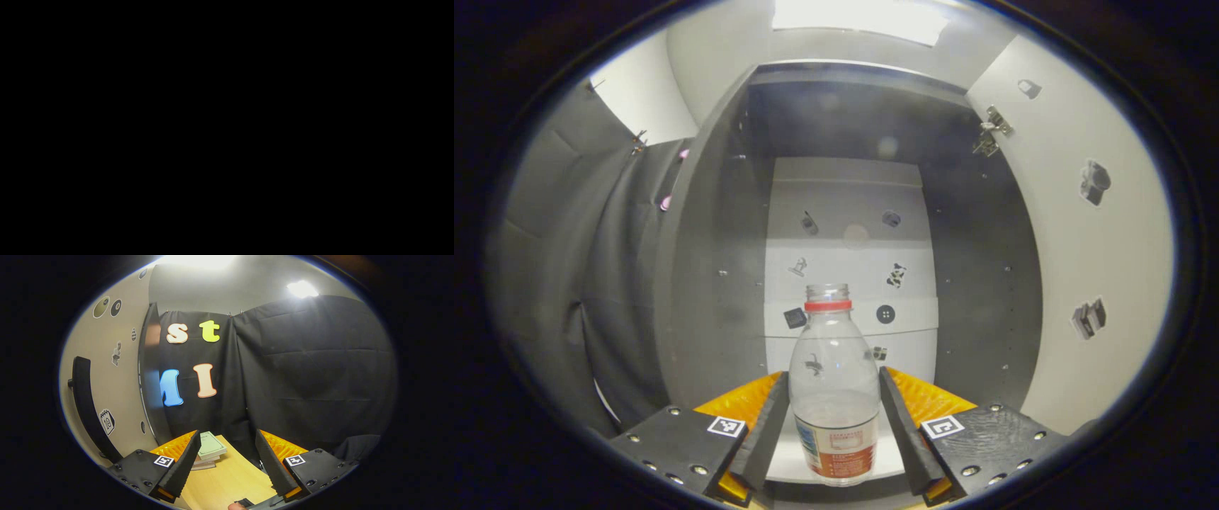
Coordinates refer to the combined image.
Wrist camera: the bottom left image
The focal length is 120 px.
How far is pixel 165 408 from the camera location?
72.1cm

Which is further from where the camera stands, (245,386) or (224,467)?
(245,386)

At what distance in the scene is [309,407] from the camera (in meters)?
0.585

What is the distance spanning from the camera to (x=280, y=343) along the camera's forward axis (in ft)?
2.238

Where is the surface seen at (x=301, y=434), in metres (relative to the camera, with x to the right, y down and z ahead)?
(0.539, 0.403, 0.616)

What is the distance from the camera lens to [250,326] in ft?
2.742

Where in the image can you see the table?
[227, 482]

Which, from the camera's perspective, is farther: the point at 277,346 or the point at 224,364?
the point at 224,364

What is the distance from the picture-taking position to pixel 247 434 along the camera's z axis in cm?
94.6

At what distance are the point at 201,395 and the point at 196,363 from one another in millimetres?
291

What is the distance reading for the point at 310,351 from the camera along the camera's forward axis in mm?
540

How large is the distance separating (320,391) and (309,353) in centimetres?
28.3

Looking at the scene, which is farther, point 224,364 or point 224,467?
point 224,364

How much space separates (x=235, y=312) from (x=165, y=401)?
4.072 feet

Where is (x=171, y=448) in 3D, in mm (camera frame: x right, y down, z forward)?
(-60, 76, 91)

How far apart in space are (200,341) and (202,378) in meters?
0.358

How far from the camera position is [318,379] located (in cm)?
53.1

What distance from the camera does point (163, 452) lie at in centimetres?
8.0
